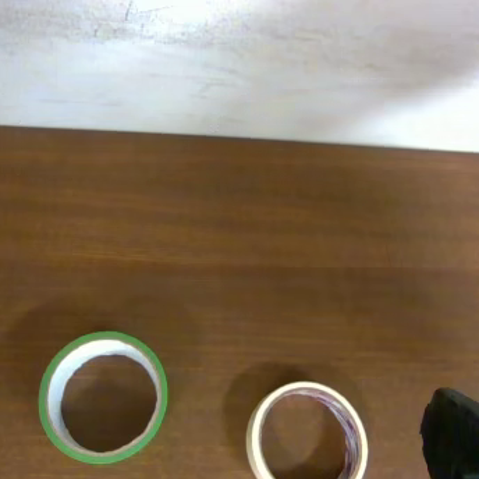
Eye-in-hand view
> After a 20 in push forward along its pointing axis, is the end effector still shy of the green tape roll at 105,343? Answer yes or no.
No
> Project the fingertip-to-white tape roll at 304,389 vector onto the approach axis: how long is it (inches)? Reply in plain English.
8.1 in more.
> how much left or right till im lined up with the green tape roll at 105,343
I need it in inches. Reply in plain English.
Something like 3.0 in left.
> left/right distance from the fingertips to the white tape roll at 304,389
I need it in inches. Reply in plain English.
Something like 3.1 in right.
